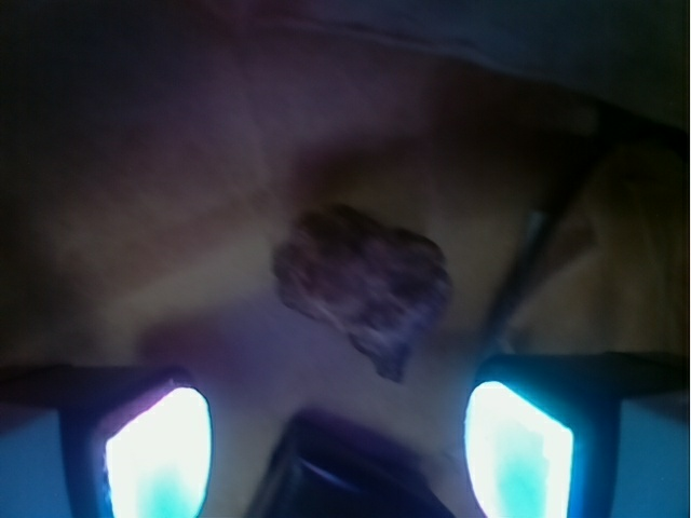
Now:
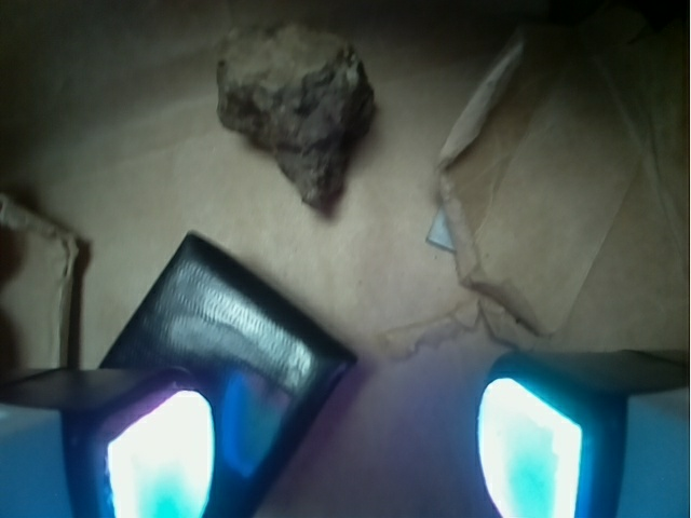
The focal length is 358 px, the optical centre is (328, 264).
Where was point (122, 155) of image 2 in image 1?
[159, 313]
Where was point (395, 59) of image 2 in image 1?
[445, 189]
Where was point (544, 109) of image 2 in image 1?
[581, 242]
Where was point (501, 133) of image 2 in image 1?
[546, 274]
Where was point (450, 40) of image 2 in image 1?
[498, 163]
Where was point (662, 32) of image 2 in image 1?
out of view
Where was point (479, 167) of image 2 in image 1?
[527, 310]
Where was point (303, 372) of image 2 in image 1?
out of view
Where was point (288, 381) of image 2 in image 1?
out of view
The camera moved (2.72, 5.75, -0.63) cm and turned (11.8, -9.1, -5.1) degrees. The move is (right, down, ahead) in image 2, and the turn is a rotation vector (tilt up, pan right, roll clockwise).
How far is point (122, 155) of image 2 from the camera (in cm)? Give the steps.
Match in image 1: (159, 313)
Lens distortion: too large to triangulate
Estimated depth ≈ 9.6 cm
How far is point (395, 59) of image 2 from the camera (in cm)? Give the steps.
Match in image 1: (445, 189)
Lens distortion: small
With the camera's turn undone = (445, 189) rotated by (-11.8, 9.1, 5.1) degrees = (512, 275)
Parallax in y = 275 - 59 = 216 px
Pixels from centre = 275 - 264 = 11 px
Depth = (focal length × move down - pixels from centre × move ahead) / parallax = (358 × 5.75 - 11 × (-0.63)) / 216 = (2058.5 - (-6.93)) / 216 = 2065.43 / 216 = 9.6 cm
